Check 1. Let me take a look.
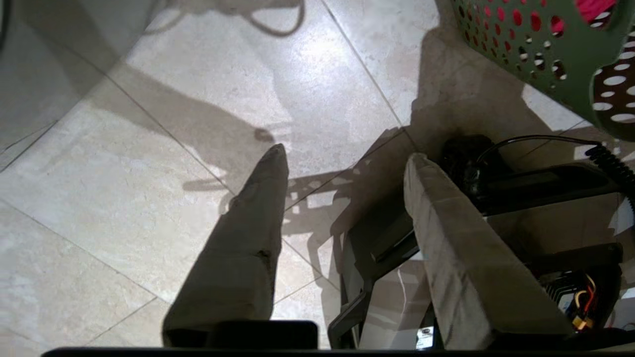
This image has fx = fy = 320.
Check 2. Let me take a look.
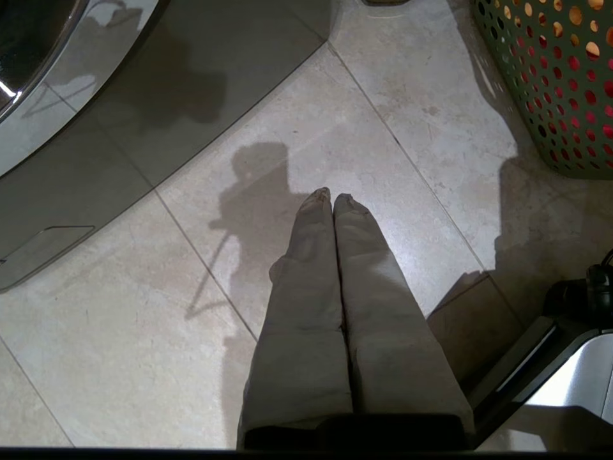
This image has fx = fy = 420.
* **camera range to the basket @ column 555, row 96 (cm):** 48.0
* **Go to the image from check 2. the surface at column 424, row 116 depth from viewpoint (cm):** 60.2
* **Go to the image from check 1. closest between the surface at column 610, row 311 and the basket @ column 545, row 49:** basket @ column 545, row 49
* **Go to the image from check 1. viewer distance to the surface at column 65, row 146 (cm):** 54.6
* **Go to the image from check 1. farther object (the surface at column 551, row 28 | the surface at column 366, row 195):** surface at column 366, row 195
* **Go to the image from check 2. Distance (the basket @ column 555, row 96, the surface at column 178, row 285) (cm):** 55.0
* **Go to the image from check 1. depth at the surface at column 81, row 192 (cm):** 59.2
